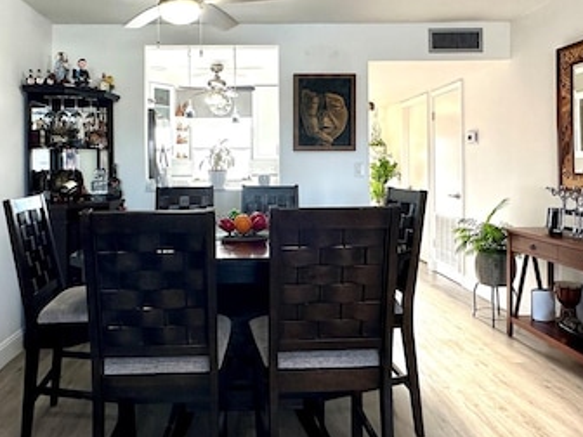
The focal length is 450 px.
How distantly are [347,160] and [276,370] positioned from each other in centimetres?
290

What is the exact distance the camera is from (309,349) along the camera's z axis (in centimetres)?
164

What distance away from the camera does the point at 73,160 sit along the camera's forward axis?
3.62 metres

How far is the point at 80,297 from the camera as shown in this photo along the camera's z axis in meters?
2.25

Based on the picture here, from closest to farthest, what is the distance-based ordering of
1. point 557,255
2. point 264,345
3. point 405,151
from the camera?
1. point 264,345
2. point 557,255
3. point 405,151

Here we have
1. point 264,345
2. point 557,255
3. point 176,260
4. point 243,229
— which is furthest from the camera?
point 557,255

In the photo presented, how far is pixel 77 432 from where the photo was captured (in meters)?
2.35

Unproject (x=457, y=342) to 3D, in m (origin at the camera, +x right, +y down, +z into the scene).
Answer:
(1.19, 0.89, 3.67)

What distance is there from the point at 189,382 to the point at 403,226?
1.39 meters

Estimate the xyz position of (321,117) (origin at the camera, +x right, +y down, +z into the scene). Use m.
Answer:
(0.26, -0.96, 4.19)

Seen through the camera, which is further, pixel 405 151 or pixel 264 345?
pixel 405 151

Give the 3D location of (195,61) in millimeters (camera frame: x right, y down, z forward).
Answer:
(-970, -1566, 4270)

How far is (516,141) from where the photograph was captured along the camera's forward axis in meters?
4.18

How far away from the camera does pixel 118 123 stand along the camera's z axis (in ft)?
13.1

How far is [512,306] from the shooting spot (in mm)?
3799

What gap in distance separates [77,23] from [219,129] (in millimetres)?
1639

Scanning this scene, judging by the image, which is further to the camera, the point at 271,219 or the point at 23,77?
the point at 23,77

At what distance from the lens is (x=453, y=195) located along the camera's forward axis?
17.2 feet

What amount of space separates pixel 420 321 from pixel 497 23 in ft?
9.12

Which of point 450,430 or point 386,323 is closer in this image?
point 386,323

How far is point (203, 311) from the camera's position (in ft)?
5.04

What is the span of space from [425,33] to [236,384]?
11.6ft

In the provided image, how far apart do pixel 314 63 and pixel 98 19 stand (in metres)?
2.00
